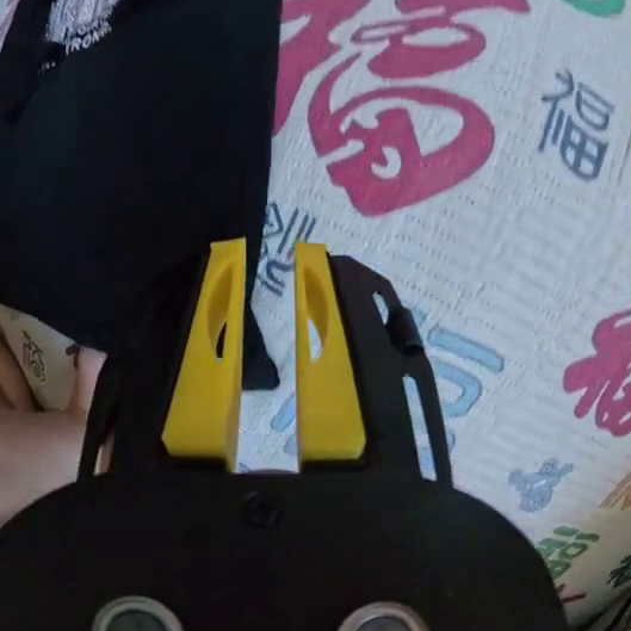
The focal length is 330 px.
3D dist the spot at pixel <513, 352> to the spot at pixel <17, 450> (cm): 39.4
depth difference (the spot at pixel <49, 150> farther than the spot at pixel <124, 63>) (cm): 4.7
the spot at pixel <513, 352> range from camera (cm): 19.5
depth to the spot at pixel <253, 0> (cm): 17.1
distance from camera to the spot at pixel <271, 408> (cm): 25.1
